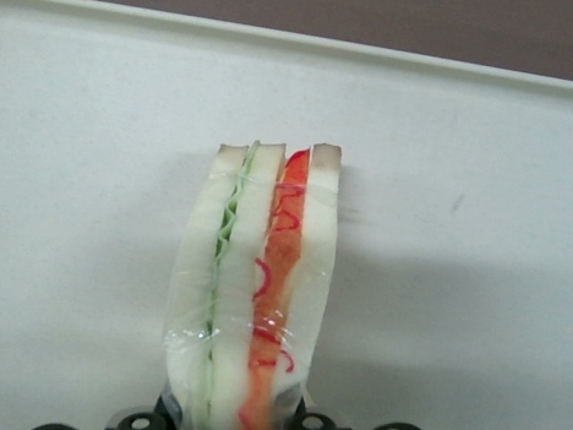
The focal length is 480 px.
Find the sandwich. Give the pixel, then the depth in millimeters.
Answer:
(252, 289), 129 millimeters

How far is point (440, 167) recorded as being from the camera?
0.22 m

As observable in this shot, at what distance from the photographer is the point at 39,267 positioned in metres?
0.21

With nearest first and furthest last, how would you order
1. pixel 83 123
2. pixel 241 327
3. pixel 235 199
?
1. pixel 241 327
2. pixel 235 199
3. pixel 83 123

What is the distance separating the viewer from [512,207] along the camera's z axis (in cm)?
22.0

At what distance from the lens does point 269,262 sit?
5.23 inches

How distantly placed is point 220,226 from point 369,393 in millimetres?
130

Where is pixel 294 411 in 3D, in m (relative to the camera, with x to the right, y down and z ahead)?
(0.002, 0.052, 0.123)

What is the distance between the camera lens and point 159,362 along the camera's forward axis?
0.711ft

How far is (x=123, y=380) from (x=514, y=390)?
18.6 cm

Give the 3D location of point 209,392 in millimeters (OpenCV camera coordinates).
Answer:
(-19, 45, 117)

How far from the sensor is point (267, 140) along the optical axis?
213 millimetres

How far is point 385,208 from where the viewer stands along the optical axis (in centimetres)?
21.8

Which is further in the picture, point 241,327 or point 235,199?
point 235,199

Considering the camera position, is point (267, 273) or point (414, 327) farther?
point (414, 327)

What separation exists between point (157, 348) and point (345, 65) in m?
0.15

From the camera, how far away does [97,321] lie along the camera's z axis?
215mm

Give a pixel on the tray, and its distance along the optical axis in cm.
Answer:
(39, 241), 21.1 cm

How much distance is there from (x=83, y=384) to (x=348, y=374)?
124 mm
